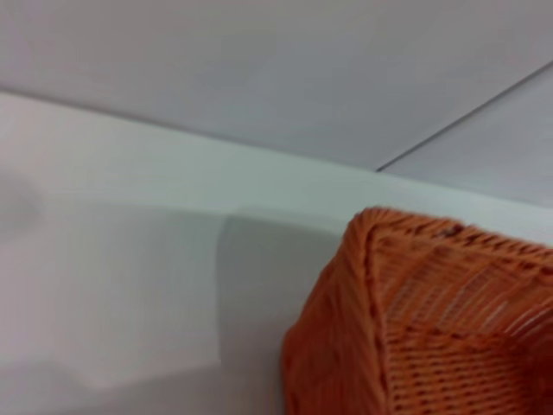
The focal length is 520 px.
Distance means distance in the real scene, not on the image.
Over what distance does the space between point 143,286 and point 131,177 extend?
5.8 cm

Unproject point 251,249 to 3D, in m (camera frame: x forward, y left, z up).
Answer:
(0.302, 0.011, -0.023)

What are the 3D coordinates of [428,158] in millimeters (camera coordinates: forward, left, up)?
(404, -120, 39)

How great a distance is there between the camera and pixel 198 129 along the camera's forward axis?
1.003ft

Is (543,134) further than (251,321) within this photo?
Yes

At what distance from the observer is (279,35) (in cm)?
24.5

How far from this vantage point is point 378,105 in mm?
319

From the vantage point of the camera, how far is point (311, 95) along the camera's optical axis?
295 millimetres

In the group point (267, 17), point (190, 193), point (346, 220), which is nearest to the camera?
point (267, 17)

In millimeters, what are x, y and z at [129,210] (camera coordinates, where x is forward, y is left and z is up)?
(265, 71, 0)

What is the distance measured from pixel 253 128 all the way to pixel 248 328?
0.388 feet

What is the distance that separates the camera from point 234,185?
31.4 centimetres

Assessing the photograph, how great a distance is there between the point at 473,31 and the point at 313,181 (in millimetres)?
136

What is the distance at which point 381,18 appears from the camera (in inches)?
9.79

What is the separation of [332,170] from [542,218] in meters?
0.300

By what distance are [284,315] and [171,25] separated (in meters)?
0.164

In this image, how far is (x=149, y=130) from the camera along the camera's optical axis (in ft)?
0.956

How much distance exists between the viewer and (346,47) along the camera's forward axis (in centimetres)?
26.3

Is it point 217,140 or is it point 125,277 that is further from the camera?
point 217,140

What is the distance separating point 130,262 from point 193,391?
0.067m

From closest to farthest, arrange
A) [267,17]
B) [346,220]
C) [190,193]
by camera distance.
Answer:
[267,17] < [190,193] < [346,220]

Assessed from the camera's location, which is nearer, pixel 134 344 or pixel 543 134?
pixel 134 344

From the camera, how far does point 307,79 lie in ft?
0.919
